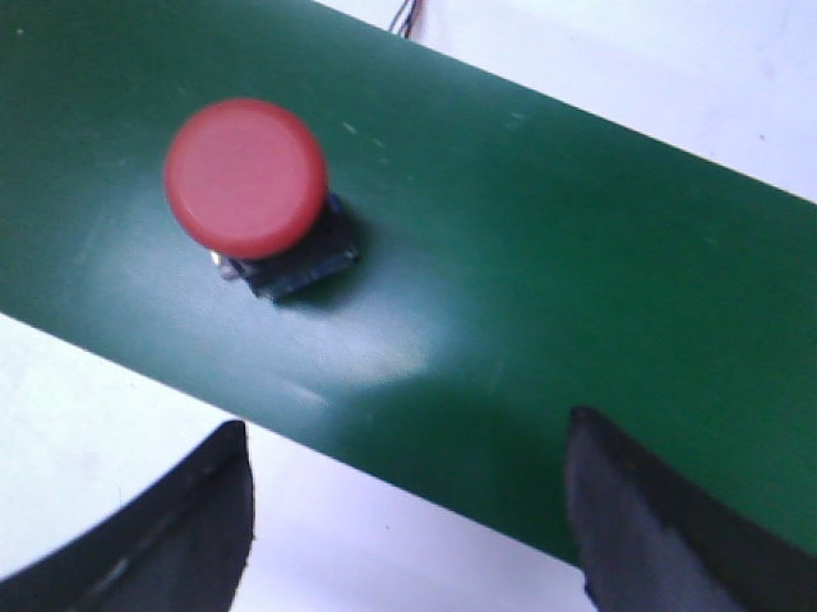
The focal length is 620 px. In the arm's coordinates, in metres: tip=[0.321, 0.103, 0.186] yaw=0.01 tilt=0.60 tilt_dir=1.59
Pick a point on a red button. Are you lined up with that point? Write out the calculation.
Red button: at (245, 166)
Where the gripper would land if lowered straight down: (416, 454)
Gap right in the image: about -0.037 m
Gap up in the image: about 0.067 m
Image right, in the arm's axes = (cos(yaw), sin(yaw)) = (cos(0.01), sin(0.01)) = (1.000, 0.010)
Image up, in the arm's axes = (-sin(yaw), cos(yaw)) = (-0.010, 1.000)
Move = gap right * image right + gap up * image up = -0.037 * (1.000, 0.010) + 0.067 * (-0.010, 1.000) = (-0.038, 0.067) m
New position = tip + move = (0.321, 0.103) + (-0.038, 0.067) = (0.283, 0.170) m
Length of the move = sqrt((-0.038)^2 + 0.067^2) = 0.077 m
Lined up (within 0.02 m)? 0.077 >= 0.02, so no
